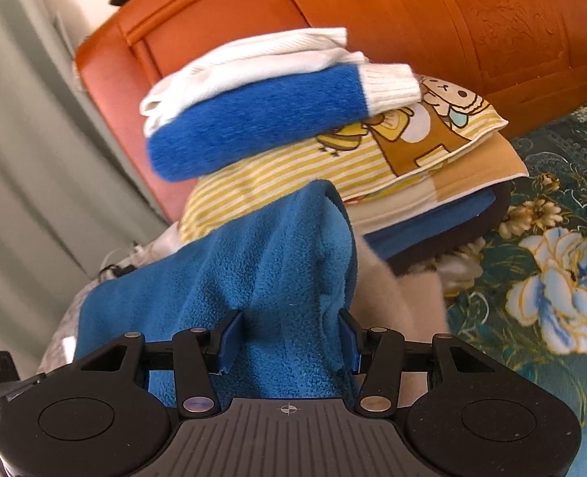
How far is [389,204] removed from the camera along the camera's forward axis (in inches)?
12.42

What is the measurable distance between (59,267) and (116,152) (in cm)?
49.8

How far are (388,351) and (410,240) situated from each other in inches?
11.62

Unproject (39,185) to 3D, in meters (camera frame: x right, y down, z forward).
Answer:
(-0.765, -0.169, 0.649)

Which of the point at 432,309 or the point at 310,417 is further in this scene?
the point at 432,309

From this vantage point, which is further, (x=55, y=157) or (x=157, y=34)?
(x=55, y=157)

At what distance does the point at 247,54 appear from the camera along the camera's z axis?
289mm

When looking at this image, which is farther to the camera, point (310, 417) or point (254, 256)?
point (254, 256)

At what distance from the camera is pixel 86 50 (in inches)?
17.02

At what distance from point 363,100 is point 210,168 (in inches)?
7.41

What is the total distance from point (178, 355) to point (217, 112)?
0.29 meters

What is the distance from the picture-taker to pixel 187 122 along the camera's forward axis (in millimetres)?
307

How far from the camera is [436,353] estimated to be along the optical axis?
7.5 cm

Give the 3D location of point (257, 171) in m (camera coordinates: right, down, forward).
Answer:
(-0.039, -0.075, 0.325)

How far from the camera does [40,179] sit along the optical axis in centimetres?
64.0

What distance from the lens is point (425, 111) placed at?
297 mm

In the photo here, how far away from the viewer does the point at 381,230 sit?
33.6 cm

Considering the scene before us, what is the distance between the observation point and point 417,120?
0.30m

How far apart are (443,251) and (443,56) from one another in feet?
1.24

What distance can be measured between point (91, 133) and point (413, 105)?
73.7 centimetres

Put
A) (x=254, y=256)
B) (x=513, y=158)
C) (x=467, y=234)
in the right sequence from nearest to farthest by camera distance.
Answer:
(x=254, y=256) < (x=513, y=158) < (x=467, y=234)

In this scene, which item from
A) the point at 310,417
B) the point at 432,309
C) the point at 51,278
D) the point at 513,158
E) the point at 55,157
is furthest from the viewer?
the point at 51,278

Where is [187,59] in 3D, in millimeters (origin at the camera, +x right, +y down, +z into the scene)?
(-194, -331, 455)
